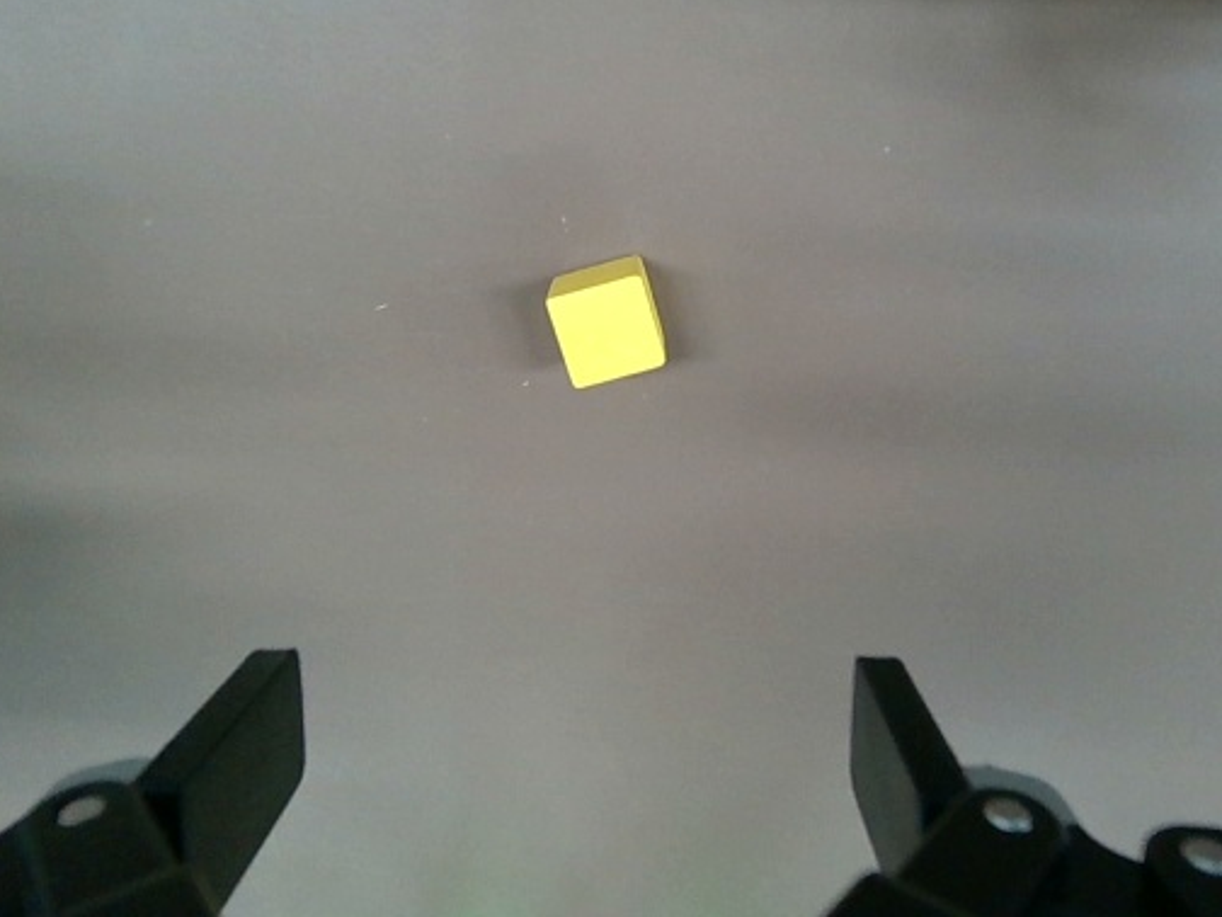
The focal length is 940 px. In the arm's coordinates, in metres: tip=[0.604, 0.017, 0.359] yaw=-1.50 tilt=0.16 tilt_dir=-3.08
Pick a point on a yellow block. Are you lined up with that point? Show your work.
Yellow block: at (602, 309)
Going straight down, the gripper lands at: (620, 286)
Error right in the image: about -0.009 m
Error up in the image: about -0.011 m
Image right, in the arm's axes = (cos(yaw), sin(yaw)) = (cos(-1.50), sin(-1.50)) = (0.071, -0.997)
Image up, in the arm's axes = (-sin(yaw), cos(yaw)) = (0.997, 0.071)
Move = error right * image right + error up * image up = -0.009 * (0.071, -0.997) + (-0.011) * (0.997, 0.071) = (-0.012, 0.008) m
Goal = tip + move = (0.604, 0.017) + (-0.012, 0.008) = (0.592, 0.025) m
Distance to move = sqrt((-0.012)^2 + 0.008^2) = 0.014 m
Lined up (within 0.02 m)? 0.014 < 0.02, so yes
